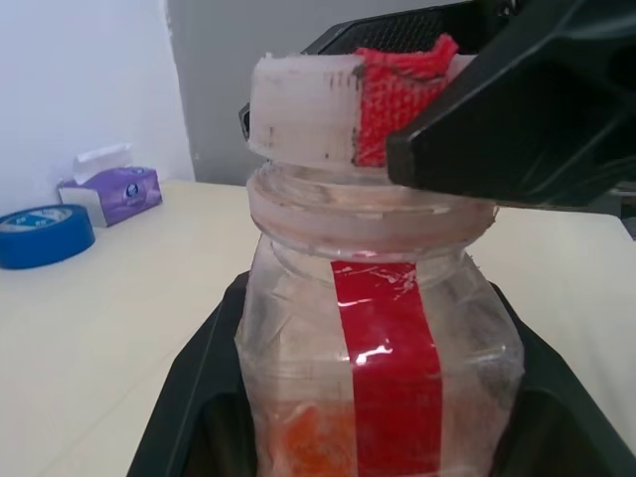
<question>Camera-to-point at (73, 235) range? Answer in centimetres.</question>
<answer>Approximately 50 centimeters</answer>
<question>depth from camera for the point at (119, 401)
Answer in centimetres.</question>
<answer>Approximately 28 centimeters</answer>
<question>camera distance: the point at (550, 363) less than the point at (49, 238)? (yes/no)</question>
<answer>Yes</answer>
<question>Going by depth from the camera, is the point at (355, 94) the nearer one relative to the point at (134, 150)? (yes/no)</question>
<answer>Yes</answer>
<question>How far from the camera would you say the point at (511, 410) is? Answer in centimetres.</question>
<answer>Approximately 6 centimeters</answer>
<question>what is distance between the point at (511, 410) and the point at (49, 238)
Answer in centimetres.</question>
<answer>Approximately 56 centimeters</answer>
